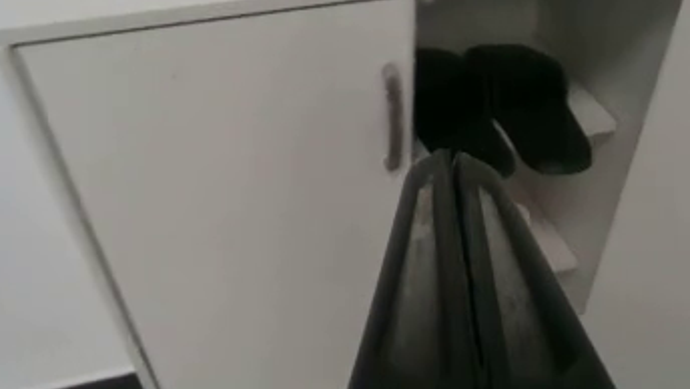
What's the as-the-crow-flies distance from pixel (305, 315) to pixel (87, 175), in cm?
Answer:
Roughly 21.7 cm.
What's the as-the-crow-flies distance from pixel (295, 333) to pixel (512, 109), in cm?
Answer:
Roughly 27.6 cm.
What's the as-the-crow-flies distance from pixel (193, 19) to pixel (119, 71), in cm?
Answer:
Roughly 5.0 cm.
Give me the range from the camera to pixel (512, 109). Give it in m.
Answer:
It's 0.589 m away.
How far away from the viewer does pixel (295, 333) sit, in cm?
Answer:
The camera is 55.7 cm from pixel (295, 333).
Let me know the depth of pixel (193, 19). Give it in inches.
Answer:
Close to 14.1 in.
